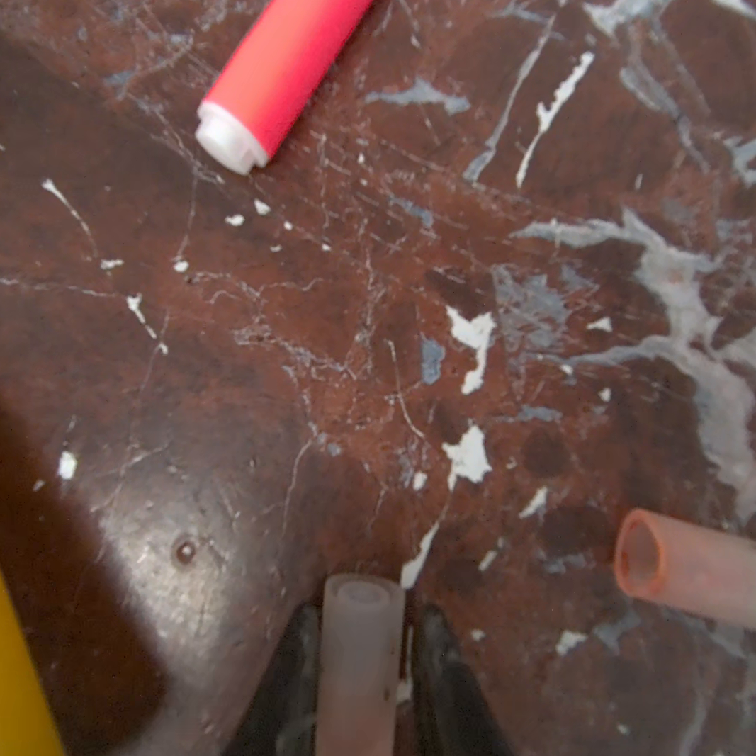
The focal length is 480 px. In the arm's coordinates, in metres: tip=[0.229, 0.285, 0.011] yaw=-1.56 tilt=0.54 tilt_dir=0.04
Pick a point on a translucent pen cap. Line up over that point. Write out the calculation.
Translucent pen cap: at (359, 666)
Going straight down, the gripper lands at: (355, 626)
Gap right in the picture ~ 0.001 m
Gap up in the picture ~ -0.002 m
Picture right, in the arm's axes = (cos(yaw), sin(yaw)) = (cos(-1.56), sin(-1.56)) = (0.011, -1.000)
Picture up, in the arm's axes = (-sin(yaw), cos(yaw)) = (1.000, 0.011)
Move = gap right * picture right + gap up * picture up = 0.001 * (0.011, -1.000) + (-0.002) * (1.000, 0.011) = (-0.002, -0.001) m
New position = tip + move = (0.229, 0.285) + (-0.002, -0.001) = (0.227, 0.284) m
Distance to move = sqrt((-0.002)**2 + (-0.001)**2) = 0.002 m
Already lined up (within 0.02 m)? 0.002 < 0.02, so yes
